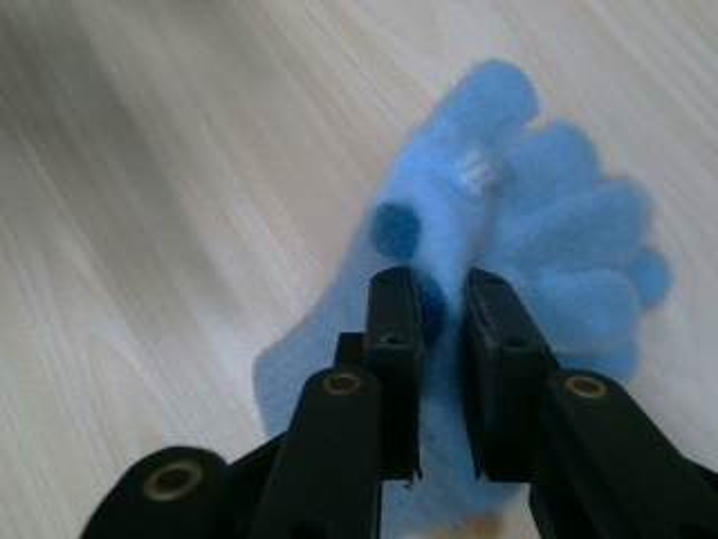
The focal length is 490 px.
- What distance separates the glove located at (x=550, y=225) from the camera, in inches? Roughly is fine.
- 4in
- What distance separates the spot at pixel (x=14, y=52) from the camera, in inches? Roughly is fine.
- 9in
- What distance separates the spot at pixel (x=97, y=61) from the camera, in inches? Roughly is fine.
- 8in
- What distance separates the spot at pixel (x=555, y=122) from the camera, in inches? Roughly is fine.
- 7in
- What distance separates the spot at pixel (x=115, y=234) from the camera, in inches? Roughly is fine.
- 8in
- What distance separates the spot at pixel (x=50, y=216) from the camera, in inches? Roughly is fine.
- 8in
